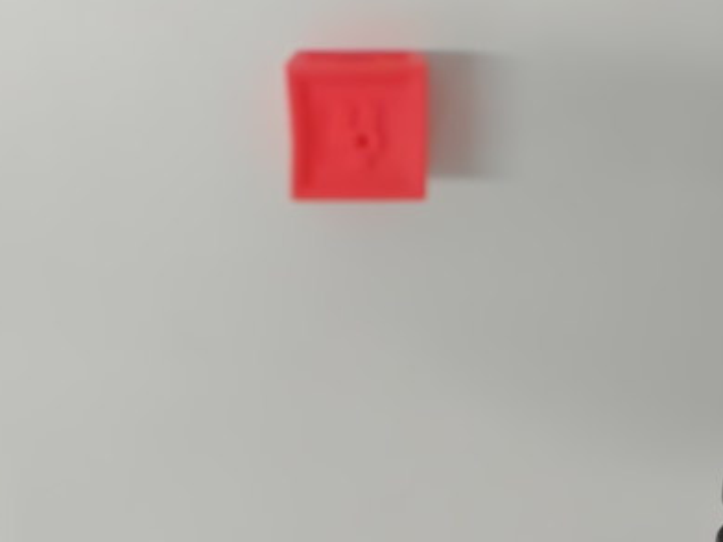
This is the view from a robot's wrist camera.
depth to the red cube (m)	0.359
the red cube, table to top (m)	0.050
